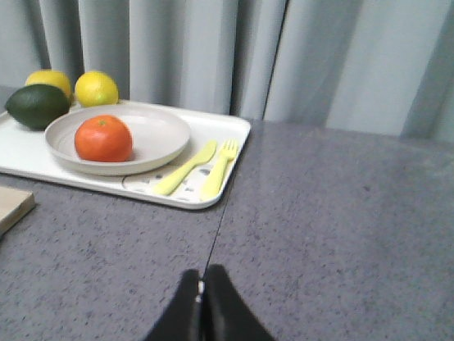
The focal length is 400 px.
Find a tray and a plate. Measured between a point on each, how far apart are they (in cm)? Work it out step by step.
Tray: pixel (0, 145), depth ≈ 56.7 cm
Plate: pixel (160, 134), depth ≈ 62.2 cm
Offset in the image plane ≈ 21.8 cm
Depth offset = 62.2 − 56.7 = 5.5 cm
Straight-line distance = √(offset in the image plane² + depth offset²) = √(21.8² + 5.5²) = 22.5 cm
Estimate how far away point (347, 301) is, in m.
0.354
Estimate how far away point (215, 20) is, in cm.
64.3
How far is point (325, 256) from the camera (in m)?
0.402
